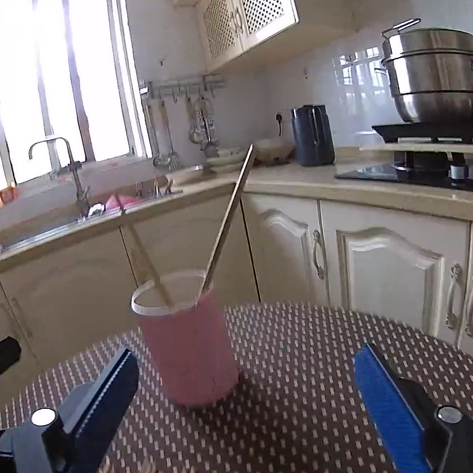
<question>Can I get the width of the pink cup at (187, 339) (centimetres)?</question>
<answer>The breadth of the pink cup at (187, 339) is about 7.5 cm.</answer>
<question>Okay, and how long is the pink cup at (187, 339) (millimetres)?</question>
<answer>The actual length of the pink cup at (187, 339) is close to 138 mm.</answer>
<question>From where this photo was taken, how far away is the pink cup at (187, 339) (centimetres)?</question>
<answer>From the viewpoint of this photo, the pink cup at (187, 339) is 27.5 cm away.</answer>
